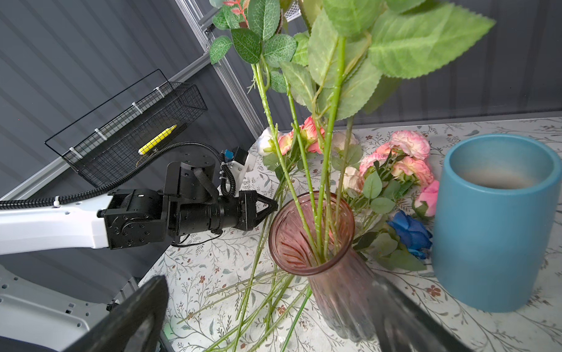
Now determine: point (131,343) or point (84,74), which is farther from the camera?
point (84,74)
distance from camera to point (278,273), in cm? Just the number.
45.9
Please tell me the depth of point (320,317) as seen from the camera. In cm, please. Just the number.
37.2
